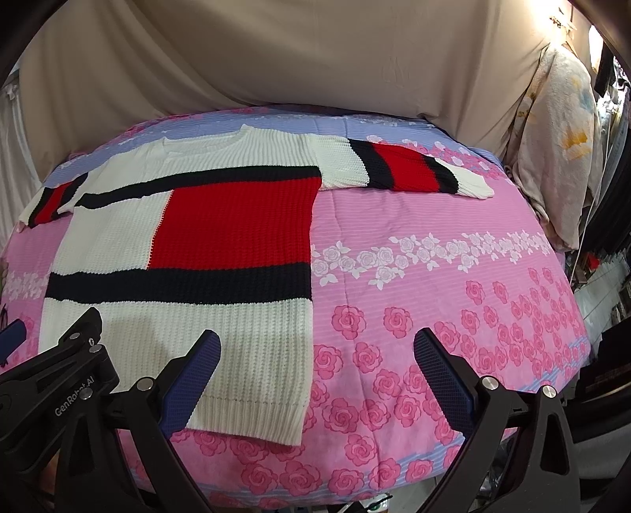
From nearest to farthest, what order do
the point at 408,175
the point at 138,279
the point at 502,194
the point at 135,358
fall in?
1. the point at 135,358
2. the point at 138,279
3. the point at 408,175
4. the point at 502,194

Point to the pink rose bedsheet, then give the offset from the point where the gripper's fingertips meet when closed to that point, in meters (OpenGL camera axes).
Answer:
(453,284), offset (0.186, 0.012, -0.170)

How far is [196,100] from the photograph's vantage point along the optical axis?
512 millimetres

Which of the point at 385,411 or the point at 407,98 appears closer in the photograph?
the point at 385,411

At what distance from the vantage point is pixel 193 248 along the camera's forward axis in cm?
27.5

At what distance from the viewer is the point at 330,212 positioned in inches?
13.66

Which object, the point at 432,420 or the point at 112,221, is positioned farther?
the point at 112,221

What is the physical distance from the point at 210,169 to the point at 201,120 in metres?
0.29

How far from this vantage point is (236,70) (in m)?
0.44

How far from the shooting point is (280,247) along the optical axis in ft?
0.95

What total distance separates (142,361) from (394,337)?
0.27 metres

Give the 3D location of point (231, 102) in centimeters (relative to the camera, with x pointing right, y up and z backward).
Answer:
(-24.4, 46.9, -55.2)

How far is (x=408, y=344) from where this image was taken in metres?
0.25

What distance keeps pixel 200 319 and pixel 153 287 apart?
7.9cm

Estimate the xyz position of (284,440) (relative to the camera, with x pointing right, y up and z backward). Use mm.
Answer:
(-28, -150, -171)

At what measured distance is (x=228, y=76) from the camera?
17.85 inches

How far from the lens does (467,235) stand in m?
0.36

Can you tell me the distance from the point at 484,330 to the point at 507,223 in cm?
29.8
